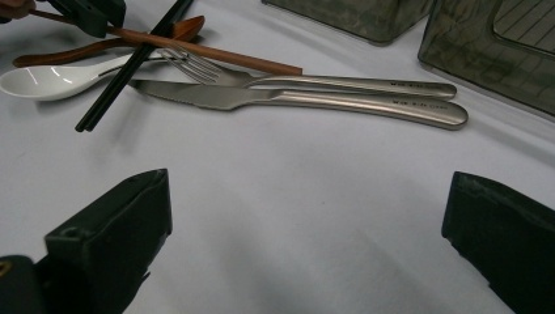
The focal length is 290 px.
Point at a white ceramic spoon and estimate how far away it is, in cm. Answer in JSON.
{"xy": [43, 83], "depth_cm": 21.6}
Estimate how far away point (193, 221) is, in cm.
13.9
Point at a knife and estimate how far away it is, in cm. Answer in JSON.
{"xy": [431, 111], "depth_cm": 15.5}
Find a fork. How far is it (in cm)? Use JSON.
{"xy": [208, 73], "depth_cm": 21.0}
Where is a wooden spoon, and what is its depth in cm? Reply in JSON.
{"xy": [186, 29], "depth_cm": 23.3}
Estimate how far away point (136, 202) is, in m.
0.063
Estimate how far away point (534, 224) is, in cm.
6.1
